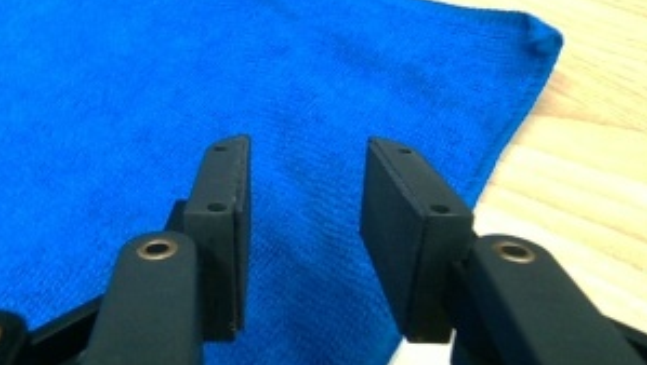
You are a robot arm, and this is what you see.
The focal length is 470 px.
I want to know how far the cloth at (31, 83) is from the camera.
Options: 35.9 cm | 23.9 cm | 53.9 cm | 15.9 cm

15.9 cm

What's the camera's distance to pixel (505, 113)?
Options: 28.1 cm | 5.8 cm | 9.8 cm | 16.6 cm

16.6 cm

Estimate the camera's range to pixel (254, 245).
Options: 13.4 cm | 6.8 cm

13.4 cm

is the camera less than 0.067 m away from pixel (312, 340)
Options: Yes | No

No

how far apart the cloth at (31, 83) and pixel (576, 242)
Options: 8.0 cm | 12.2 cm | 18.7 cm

18.7 cm

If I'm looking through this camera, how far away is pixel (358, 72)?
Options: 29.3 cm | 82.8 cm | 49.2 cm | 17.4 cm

17.4 cm

